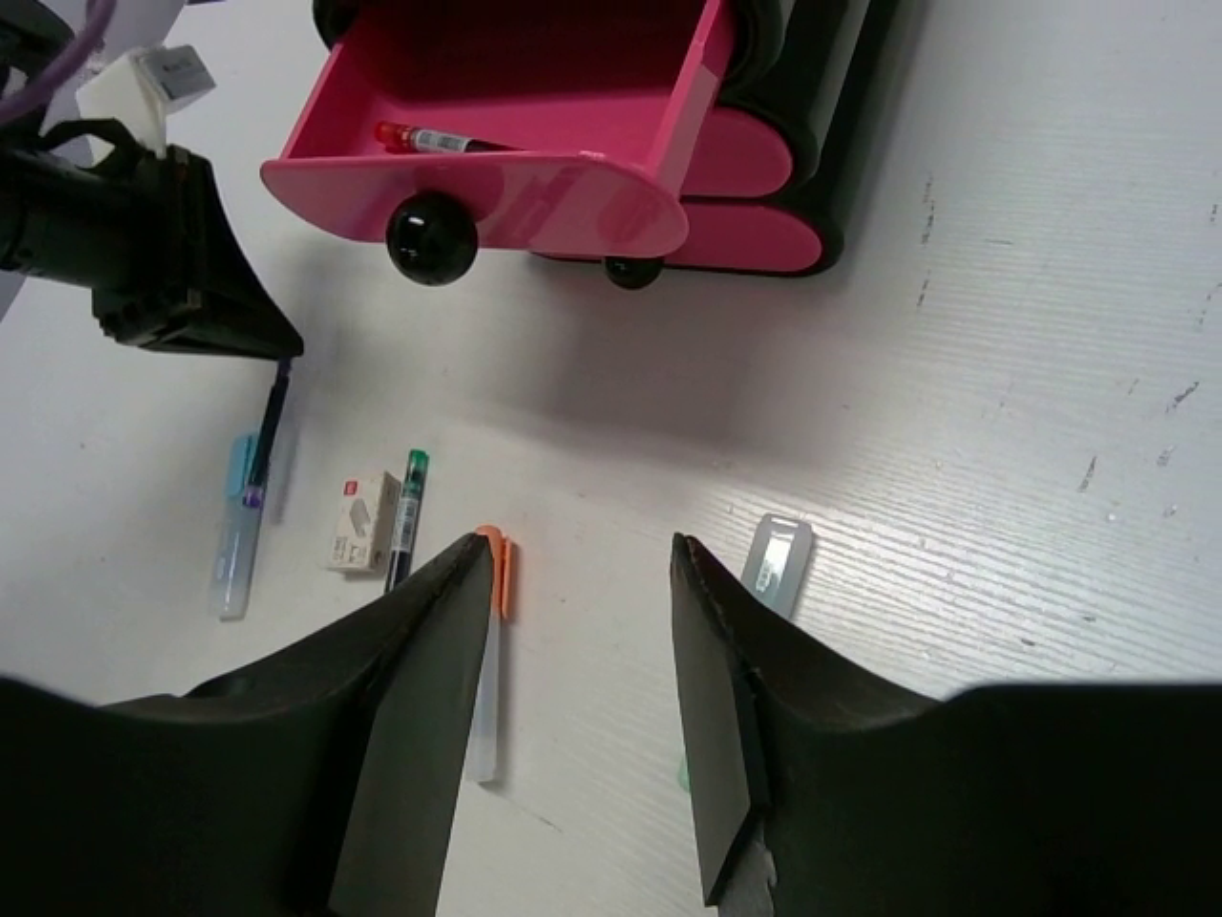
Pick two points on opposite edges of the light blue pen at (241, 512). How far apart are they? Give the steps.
Actual size ≈ 11.8 cm
Endpoints: (226, 620), (253, 435)
Size in the image = √((253 - 226)² + (620 - 435)²) = 187 px
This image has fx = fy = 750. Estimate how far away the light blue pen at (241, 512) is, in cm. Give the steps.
Distance = focal length · actual size / size in the image = 750 · 11.8 / 187 = 47.3 cm
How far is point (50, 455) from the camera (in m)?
0.607
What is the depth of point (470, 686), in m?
0.130
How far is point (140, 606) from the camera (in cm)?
49.2
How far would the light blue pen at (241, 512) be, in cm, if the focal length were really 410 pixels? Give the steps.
Distance = focal length · actual size / size in the image = 410 · 11.8 / 187 = 25.9 cm
